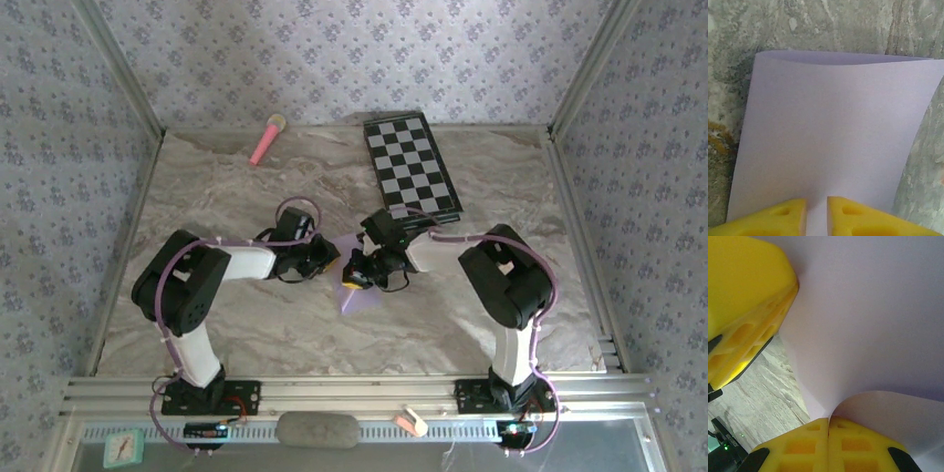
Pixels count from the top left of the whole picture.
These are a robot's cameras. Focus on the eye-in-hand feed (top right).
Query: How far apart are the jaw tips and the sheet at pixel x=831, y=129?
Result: 2.9 centimeters
